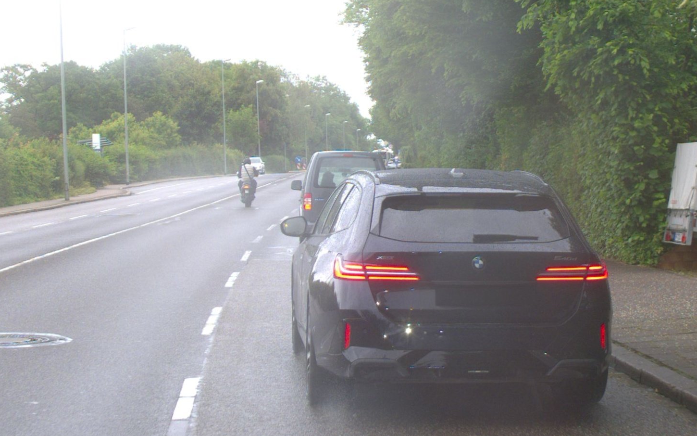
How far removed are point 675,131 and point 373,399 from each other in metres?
13.8

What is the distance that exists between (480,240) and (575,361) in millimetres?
844

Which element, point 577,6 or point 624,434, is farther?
point 577,6

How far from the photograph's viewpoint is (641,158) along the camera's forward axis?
72.7ft

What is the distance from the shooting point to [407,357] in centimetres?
917

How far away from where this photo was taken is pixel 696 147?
71.6 feet

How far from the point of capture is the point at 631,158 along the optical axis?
22190 millimetres

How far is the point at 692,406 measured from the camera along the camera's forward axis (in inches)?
423

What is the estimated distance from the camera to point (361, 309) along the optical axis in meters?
9.20

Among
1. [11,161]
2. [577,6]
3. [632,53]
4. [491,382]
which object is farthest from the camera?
[11,161]

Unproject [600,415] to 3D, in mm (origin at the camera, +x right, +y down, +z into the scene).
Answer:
(1407, 1095, 9242)

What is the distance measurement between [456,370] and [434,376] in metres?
0.14

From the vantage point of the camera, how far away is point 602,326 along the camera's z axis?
9.29 metres

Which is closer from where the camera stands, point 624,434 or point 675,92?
point 624,434

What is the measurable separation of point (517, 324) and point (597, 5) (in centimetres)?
1419

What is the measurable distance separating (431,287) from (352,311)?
461 millimetres

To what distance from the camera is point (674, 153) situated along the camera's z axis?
2194cm

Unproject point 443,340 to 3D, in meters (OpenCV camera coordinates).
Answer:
(0.53, 0.68, 9.16)

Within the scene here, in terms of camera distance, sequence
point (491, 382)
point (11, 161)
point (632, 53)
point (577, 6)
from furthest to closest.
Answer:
point (11, 161)
point (577, 6)
point (632, 53)
point (491, 382)

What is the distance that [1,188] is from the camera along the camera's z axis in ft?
200

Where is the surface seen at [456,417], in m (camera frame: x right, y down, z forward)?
(0.60, 1.09, 9.13)

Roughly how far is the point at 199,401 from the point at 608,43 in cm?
1277

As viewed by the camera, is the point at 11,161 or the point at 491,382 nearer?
the point at 491,382
